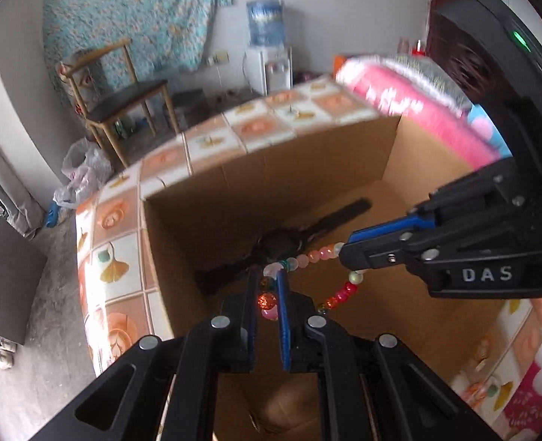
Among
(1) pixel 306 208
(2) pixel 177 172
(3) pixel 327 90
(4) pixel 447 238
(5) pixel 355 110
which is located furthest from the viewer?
(3) pixel 327 90

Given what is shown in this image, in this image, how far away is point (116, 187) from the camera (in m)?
0.344

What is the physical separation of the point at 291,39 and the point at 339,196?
5.931ft

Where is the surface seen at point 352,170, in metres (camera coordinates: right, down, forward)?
(0.097, -0.060, 0.260)

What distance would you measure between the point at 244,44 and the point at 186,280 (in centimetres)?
178.9

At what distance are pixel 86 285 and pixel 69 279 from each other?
0.835 m

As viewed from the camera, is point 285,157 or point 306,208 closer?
point 285,157

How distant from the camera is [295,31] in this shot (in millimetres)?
1368

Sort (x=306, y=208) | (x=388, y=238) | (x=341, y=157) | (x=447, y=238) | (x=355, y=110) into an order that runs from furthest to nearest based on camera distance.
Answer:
(x=355, y=110) > (x=306, y=208) > (x=341, y=157) > (x=388, y=238) > (x=447, y=238)

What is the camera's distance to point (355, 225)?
0.264 meters

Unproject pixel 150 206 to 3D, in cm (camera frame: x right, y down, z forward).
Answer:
(-9.7, -1.1, 16.8)

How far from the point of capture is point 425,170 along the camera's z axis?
230mm

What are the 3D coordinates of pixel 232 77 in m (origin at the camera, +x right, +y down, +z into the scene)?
(-0.287, -1.100, 1.514)

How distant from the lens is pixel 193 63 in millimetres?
1267

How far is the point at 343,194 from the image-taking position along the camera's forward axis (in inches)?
11.37

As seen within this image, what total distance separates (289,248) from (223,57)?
1.702 m

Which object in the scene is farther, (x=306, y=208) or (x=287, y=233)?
(x=306, y=208)

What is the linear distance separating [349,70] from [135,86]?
104.2 cm

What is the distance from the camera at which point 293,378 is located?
0.566ft

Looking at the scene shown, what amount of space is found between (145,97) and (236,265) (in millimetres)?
1020

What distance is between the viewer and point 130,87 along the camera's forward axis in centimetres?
91.3

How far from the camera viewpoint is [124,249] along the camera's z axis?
26.5 cm

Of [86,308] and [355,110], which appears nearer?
[86,308]
